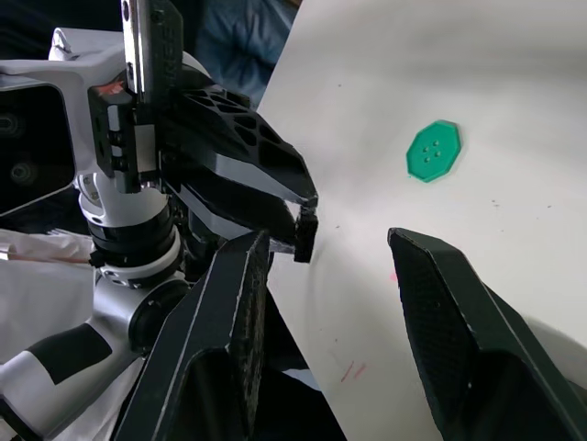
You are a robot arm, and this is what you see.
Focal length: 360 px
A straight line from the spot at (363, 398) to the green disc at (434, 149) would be 18 centimetres long.
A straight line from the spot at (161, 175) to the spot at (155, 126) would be 2 centimetres long.
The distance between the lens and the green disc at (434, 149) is 26 centimetres.
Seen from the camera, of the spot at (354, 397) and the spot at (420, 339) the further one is the spot at (354, 397).
